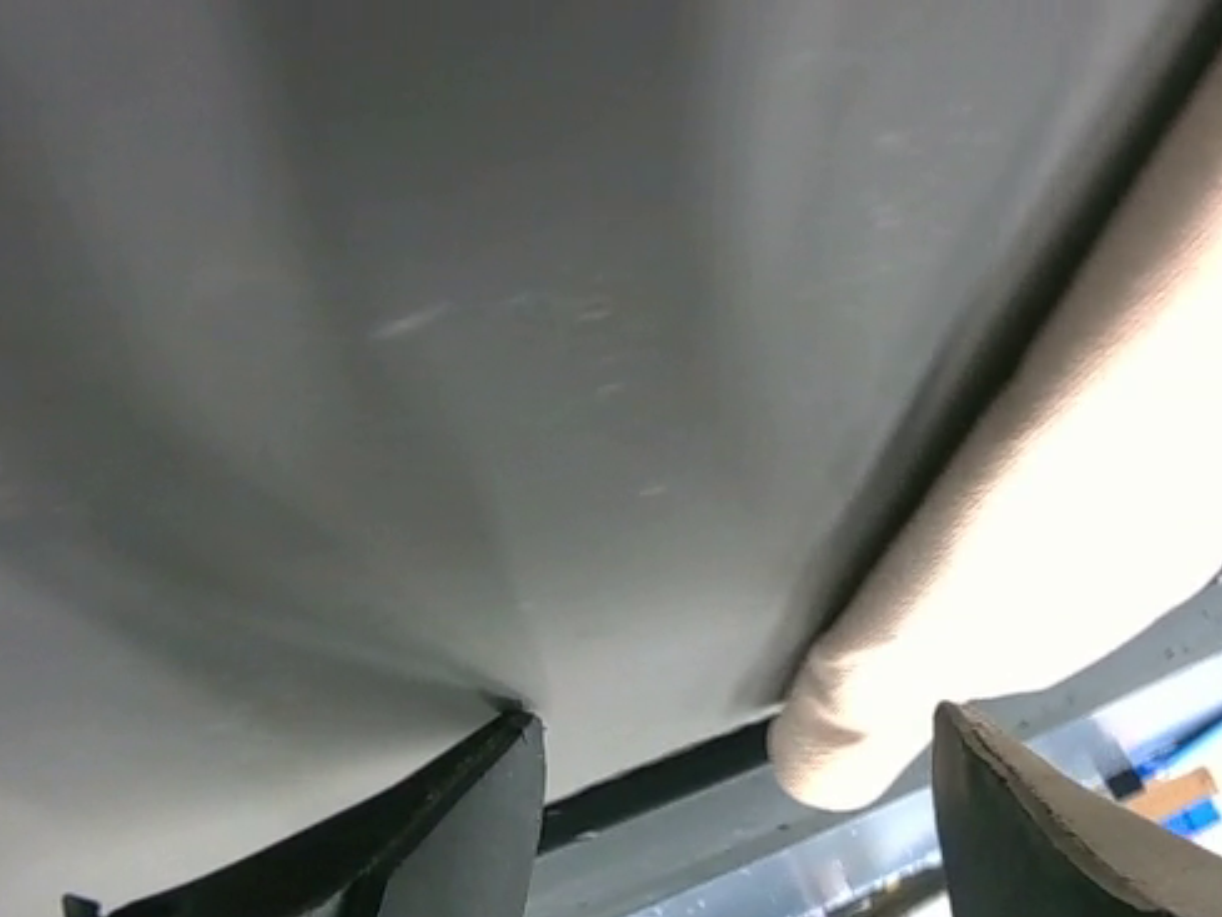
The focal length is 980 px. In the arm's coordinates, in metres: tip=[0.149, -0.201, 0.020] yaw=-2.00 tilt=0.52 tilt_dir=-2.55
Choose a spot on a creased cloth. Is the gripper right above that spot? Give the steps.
Creased cloth: pixel (1193, 306)
Spot straight below the gripper: (691, 648)
Error right in the image ≈ 0.058 m
Error up in the image ≈ 0.062 m
Image right, in the arm's axes = (cos(yaw), sin(yaw)) = (cos(-2.00), sin(-2.00)) = (-0.416, -0.909)
Image up, in the arm's axes = (-sin(yaw), cos(yaw)) = (0.909, -0.416)
Move = error right * image right + error up * image up = 0.058 * (-0.416, -0.909) + 0.062 * (0.909, -0.416) = (0.032, -0.079) m
New position = tip + move = (0.149, -0.201) + (0.032, -0.079) = (0.181, -0.280) m
Length of the move = sqrt(0.032^2 + (-0.079)^2) = 0.085 m
Lined up (within 0.02 m)? 0.085 >= 0.02, so no
